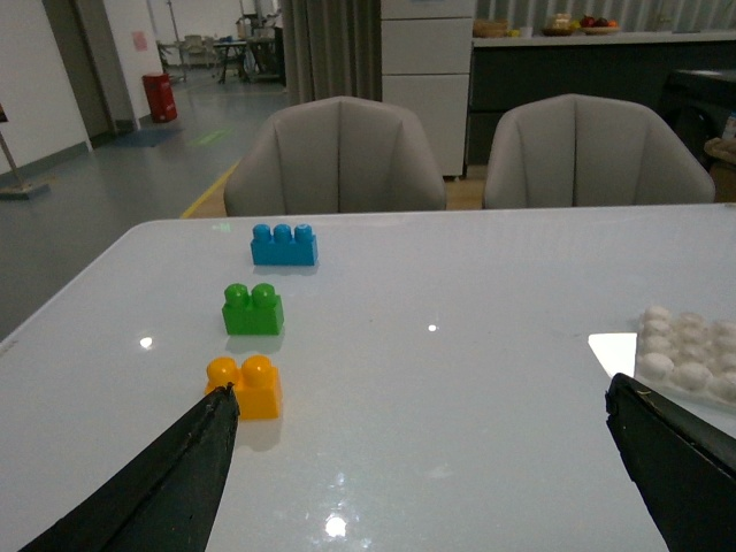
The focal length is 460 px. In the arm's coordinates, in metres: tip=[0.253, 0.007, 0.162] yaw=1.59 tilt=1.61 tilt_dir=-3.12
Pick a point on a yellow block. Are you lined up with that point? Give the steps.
Yellow block: pixel (244, 388)
Going straight down, the gripper lands: below the image
Error right in the image ≈ -0.116 m
Error up in the image ≈ 0.242 m
Image right, in the arm's axes = (cos(yaw), sin(yaw)) = (cos(1.59), sin(1.59)) = (-0.019, 1.000)
Image up, in the arm's axes = (-sin(yaw), cos(yaw)) = (-1.000, -0.019)
Move = error right · image right + error up · image up = -0.116 · (-0.019, 1.000) + 0.242 · (-1.000, -0.019) = (-0.240, -0.121) m
New position = tip + move = (0.253, 0.007) + (-0.240, -0.121) = (0.013, -0.114) m
Distance to move = √((-0.240)² + (-0.121)²) = 0.269 m
Lined up (within 0.02 m)? 0.269 ≥ 0.02, so no
